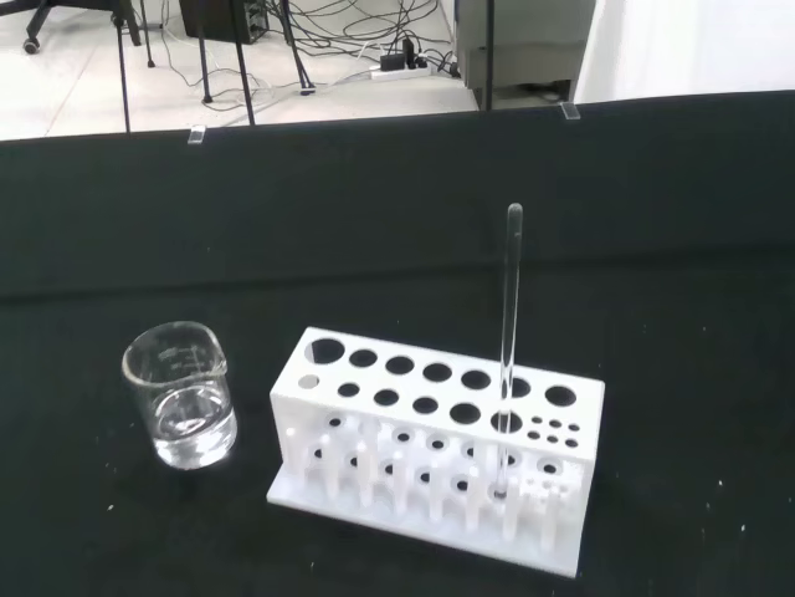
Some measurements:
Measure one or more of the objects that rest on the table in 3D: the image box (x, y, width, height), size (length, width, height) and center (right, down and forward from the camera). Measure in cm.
1. white test tube rack: [267, 327, 337, 250], [22.5, 10.3, 9.0], [2.5, 10.7, 55.1] cm
2. glass beaker: [122, 322, 115, 147], [6.7, 6.7, 9.3], [-16.4, 7.9, 59.2] cm

